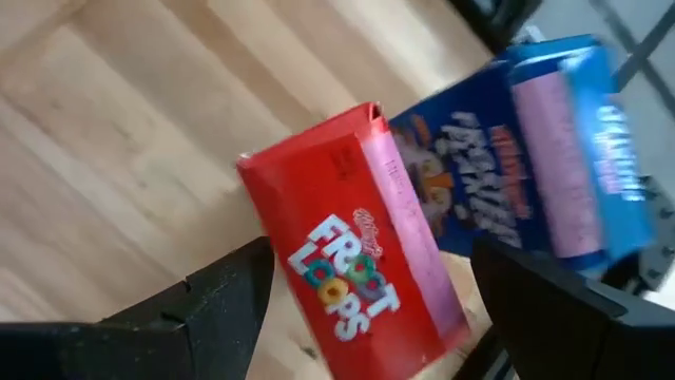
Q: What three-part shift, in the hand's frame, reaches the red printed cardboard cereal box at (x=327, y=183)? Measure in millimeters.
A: 15 mm to the left, 30 mm up, 23 mm back.
